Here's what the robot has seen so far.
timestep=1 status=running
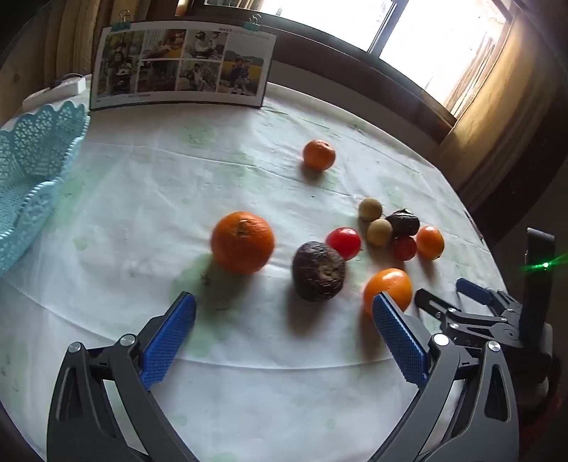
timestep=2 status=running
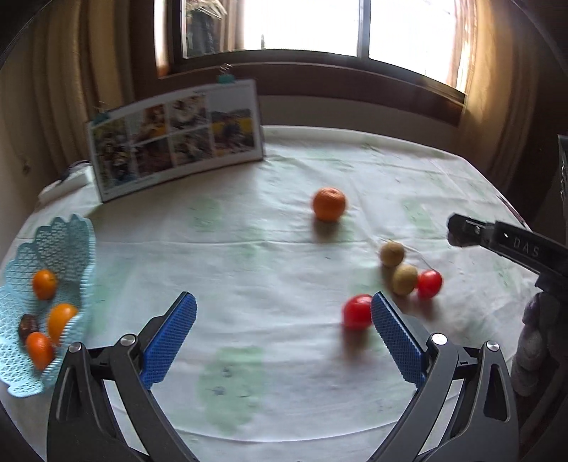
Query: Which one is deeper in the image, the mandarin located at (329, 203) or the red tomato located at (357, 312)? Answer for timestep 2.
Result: The mandarin.
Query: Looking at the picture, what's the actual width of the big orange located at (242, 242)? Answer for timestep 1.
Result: 0.037 meters.
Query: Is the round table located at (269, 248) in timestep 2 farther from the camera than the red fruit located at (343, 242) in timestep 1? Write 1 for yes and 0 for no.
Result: 1
